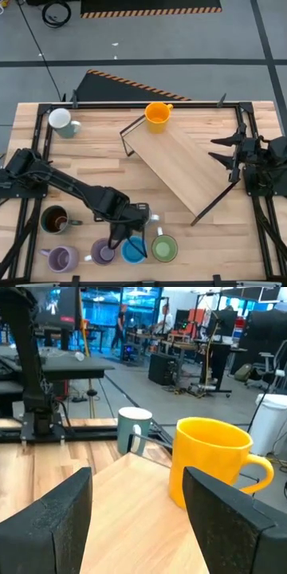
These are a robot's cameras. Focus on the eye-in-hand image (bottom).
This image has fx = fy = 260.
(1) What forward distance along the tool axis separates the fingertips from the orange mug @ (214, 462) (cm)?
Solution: About 15.7 centimeters.
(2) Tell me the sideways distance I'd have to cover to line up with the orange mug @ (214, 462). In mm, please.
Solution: Right 96 millimeters.
